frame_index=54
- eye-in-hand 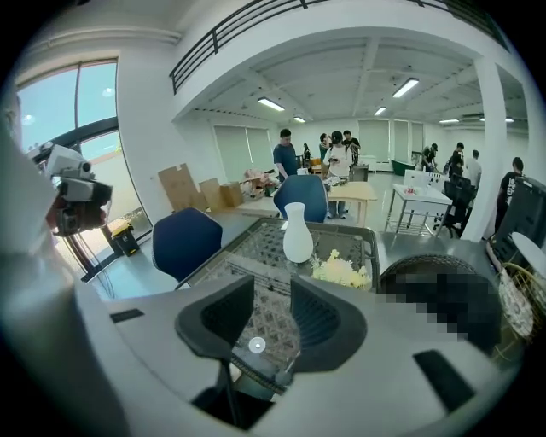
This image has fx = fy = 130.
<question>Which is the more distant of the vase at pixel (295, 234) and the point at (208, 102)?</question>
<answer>the point at (208, 102)</answer>
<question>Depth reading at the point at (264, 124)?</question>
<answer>5.20 meters</answer>
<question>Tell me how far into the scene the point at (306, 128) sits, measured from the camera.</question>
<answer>5.31 meters</answer>
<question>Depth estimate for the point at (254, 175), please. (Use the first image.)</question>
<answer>4.12 meters</answer>
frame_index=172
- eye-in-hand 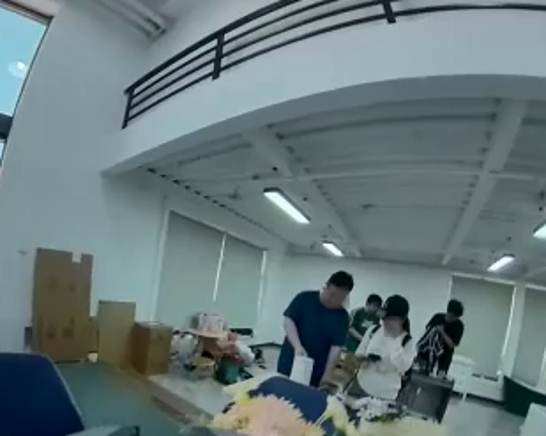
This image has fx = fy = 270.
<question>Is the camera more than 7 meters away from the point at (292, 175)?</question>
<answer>no</answer>
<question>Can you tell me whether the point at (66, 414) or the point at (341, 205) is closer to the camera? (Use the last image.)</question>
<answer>the point at (66, 414)</answer>
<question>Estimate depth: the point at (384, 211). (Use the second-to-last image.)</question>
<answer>2.24 meters</answer>
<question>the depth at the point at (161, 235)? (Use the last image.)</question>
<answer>3.86 meters</answer>
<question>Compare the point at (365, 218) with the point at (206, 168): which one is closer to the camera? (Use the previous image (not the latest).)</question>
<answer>the point at (365, 218)</answer>
